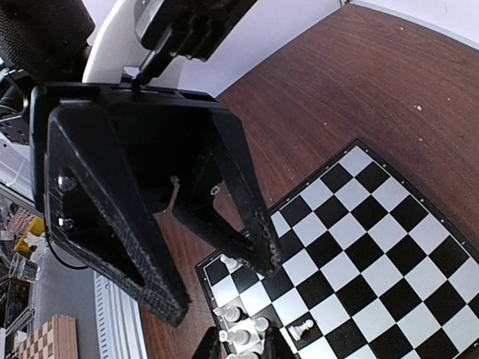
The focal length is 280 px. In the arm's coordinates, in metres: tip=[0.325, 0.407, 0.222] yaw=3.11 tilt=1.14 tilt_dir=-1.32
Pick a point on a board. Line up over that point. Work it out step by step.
Board: pixel (396, 290)
Spot straight below the gripper: (242, 339)
Error right in the image ≈ 0.059 m
Error up in the image ≈ 0.046 m
Image right, in the arm's axes = (cos(yaw), sin(yaw)) = (cos(3.11), sin(3.11)) = (-1.000, 0.032)
Image up, in the arm's axes = (-sin(yaw), cos(yaw)) = (-0.032, -1.000)
Move = error right · image right + error up · image up = 0.059 · (-1.000, 0.032) + 0.046 · (-0.032, -1.000) = (-0.060, -0.044) m
New position = tip + move = (0.325, 0.407) + (-0.060, -0.044) = (0.265, 0.363) m
Length of the move = √((-0.060)² + (-0.044)²) = 0.074 m
Lined up to begin with (within 0.02 m)? 0.074 ≥ 0.02, so no
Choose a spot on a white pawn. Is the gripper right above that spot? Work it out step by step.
White pawn: pixel (296, 331)
Spot straight below the gripper: (242, 339)
Error right in the image ≈ -0.048 m (measured parallel to the ground, though from here the point appears right of the landing spot)
Error up in the image ≈ 0.028 m
Image right, in the arm's axes = (cos(yaw), sin(yaw)) = (cos(3.11), sin(3.11)) = (-1.000, 0.032)
Image up, in the arm's axes = (-sin(yaw), cos(yaw)) = (-0.032, -1.000)
Move = error right · image right + error up · image up = -0.048 · (-1.000, 0.032) + 0.028 · (-0.032, -1.000) = (0.047, -0.030) m
New position = tip + move = (0.325, 0.407) + (0.047, -0.030) = (0.372, 0.377) m
Length of the move = √(0.047² + (-0.030)²) = 0.056 m
Lined up (within 0.02 m)? 0.056 ≥ 0.02, so no
